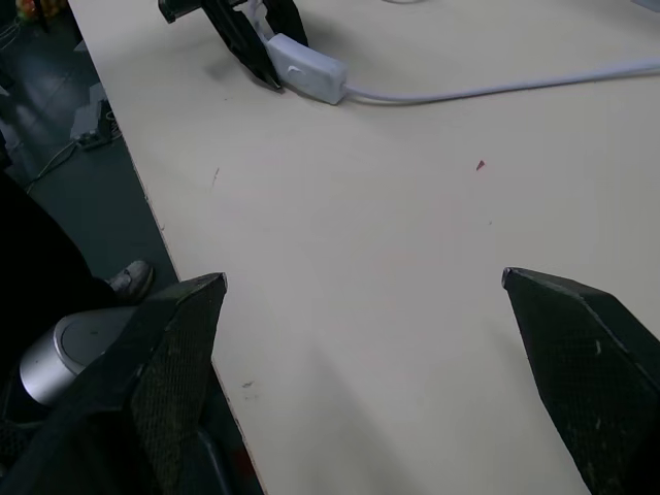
Camera-to-switch at x=307, y=70 range? -> around 0.252 m
Camera-to-spot at pixel x=271, y=50 range? -> around 0.260 m
Camera-to-spot at pixel x=172, y=451 range? -> around 0.067 m
Camera-to-spot at pixel x=232, y=373 range? -> around 0.174 m
